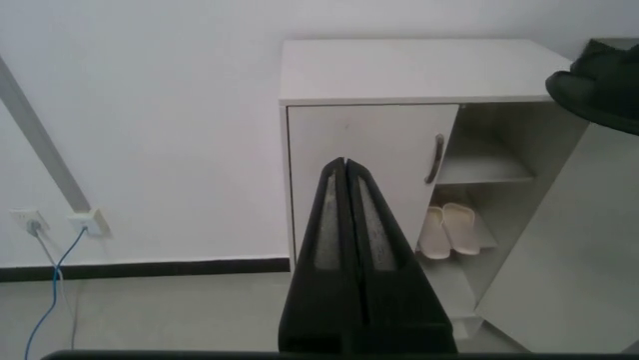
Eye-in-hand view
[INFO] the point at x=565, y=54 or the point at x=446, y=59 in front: the point at x=446, y=59
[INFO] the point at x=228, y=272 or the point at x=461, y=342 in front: the point at x=461, y=342
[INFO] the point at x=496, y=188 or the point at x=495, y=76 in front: the point at x=495, y=76
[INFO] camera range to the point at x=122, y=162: 834 mm
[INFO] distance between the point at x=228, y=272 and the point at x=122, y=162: 514 mm
